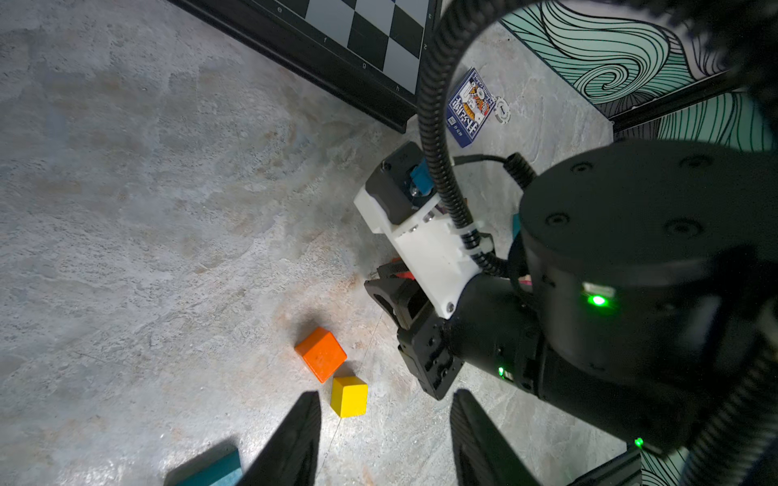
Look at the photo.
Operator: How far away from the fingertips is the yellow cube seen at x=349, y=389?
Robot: 16 cm
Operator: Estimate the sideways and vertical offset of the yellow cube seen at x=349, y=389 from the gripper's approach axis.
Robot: 3 cm left, then 13 cm down
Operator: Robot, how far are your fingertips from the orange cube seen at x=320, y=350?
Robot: 14 cm
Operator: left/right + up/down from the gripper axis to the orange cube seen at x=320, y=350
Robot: 5 cm left, then 9 cm down
